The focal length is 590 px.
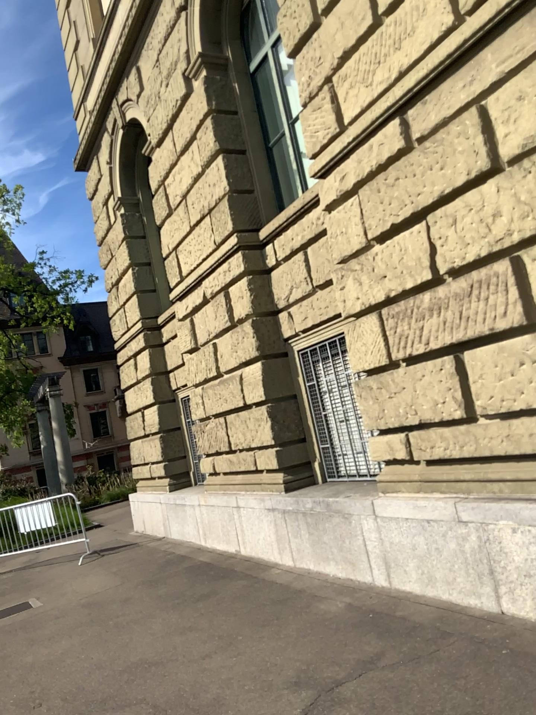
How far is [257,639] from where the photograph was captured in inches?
169

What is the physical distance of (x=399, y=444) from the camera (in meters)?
4.70

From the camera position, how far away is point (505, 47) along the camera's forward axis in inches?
140

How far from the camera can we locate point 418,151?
14.0 ft

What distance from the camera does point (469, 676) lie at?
3.10 m

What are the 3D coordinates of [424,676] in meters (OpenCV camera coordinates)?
(0.85, 1.75, 3.17)

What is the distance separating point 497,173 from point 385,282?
1.25 metres

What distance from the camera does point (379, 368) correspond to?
15.8 ft

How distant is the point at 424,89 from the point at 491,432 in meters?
2.47

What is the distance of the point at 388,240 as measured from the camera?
15.2ft

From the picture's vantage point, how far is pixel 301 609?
4.66 m

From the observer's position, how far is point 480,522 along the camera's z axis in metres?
3.89

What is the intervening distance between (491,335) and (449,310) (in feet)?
1.27

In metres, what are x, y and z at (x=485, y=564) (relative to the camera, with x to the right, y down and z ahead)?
(1.41, 1.38, 3.80)

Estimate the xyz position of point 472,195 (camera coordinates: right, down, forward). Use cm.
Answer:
(134, -101, 386)
